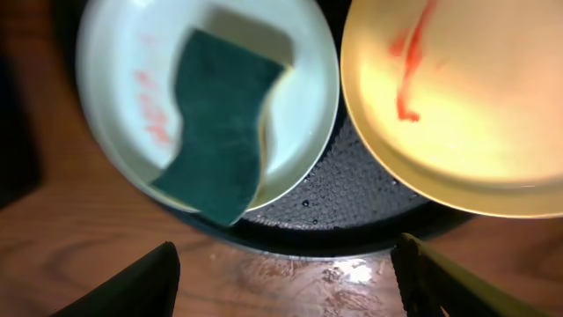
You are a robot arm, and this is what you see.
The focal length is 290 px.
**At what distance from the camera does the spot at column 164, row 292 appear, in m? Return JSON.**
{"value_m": 0.085}

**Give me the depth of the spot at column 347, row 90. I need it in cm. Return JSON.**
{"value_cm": 18.3}

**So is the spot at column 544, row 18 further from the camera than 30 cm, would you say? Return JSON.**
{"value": false}

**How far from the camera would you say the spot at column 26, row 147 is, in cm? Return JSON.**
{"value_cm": 26.5}

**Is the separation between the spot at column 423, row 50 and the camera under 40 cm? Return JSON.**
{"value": true}

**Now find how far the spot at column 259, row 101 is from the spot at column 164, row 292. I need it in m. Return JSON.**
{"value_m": 0.120}

